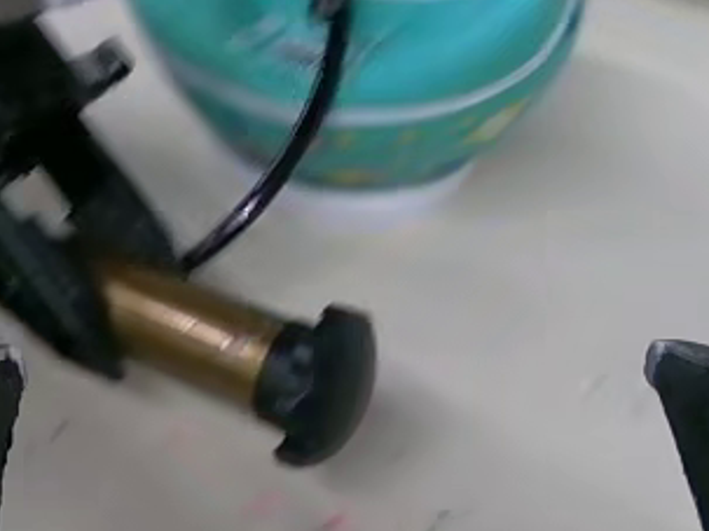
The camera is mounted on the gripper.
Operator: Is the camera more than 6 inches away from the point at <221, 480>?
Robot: Yes
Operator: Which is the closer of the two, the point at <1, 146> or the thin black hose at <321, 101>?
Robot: point at <1, 146>
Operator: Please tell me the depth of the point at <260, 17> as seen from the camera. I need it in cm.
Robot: 33.5
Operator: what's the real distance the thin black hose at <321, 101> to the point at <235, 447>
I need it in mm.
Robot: 115
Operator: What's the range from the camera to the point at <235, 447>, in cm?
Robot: 27.5
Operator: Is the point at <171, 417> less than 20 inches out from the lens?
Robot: Yes
